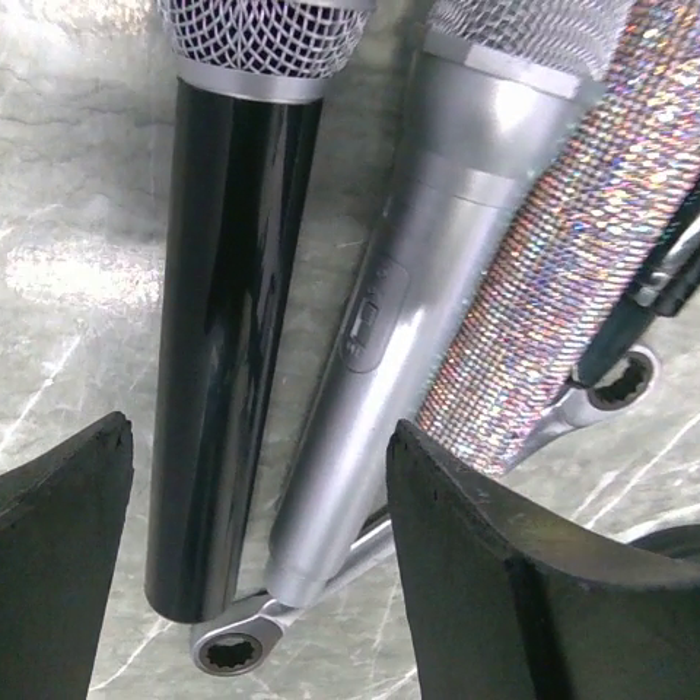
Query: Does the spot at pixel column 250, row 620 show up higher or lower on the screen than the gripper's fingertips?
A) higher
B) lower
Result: B
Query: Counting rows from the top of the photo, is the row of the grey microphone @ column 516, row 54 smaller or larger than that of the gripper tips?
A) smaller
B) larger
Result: A
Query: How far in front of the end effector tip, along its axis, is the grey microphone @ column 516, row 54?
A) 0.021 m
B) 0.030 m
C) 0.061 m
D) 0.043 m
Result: C
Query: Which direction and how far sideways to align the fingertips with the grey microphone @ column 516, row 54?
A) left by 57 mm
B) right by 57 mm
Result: B
